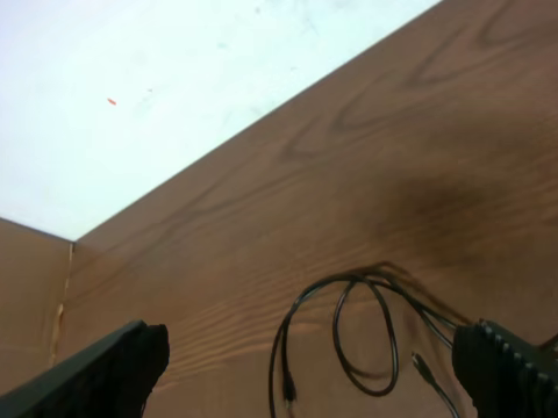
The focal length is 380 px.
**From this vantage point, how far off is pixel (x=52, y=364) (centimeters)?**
Around 67.9 centimeters

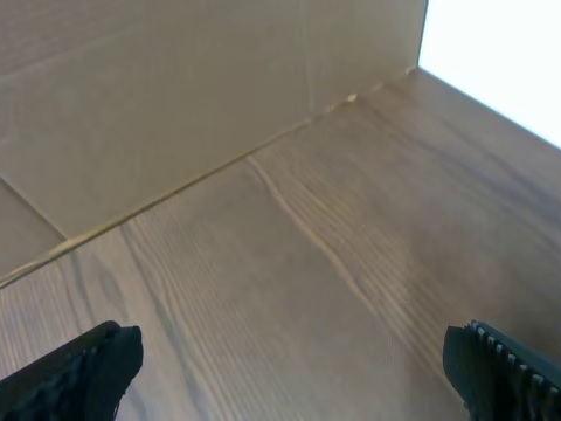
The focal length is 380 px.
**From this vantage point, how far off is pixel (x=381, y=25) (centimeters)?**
Around 54.6 centimeters

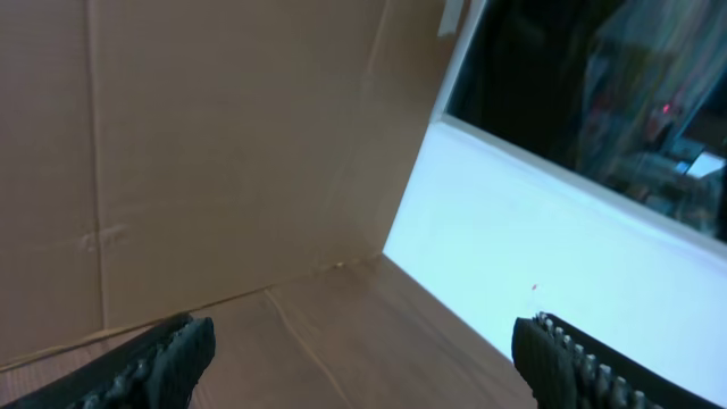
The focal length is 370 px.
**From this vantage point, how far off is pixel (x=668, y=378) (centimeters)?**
Around 56.6 centimeters

